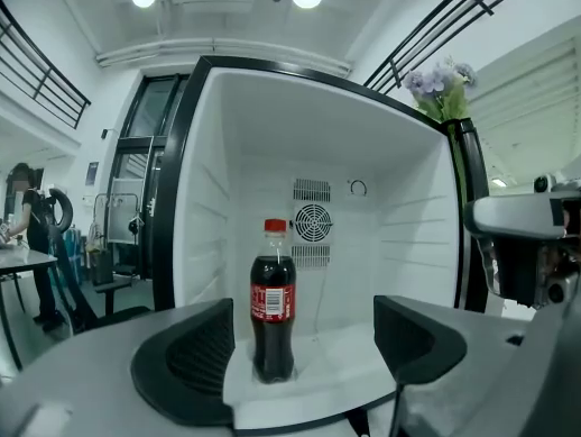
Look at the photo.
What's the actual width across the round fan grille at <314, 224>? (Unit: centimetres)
8 centimetres
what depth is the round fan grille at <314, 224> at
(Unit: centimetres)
Roughly 37 centimetres.
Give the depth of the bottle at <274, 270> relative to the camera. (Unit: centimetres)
I'd say 20 centimetres.
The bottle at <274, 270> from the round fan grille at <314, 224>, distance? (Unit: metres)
Around 0.18 metres.
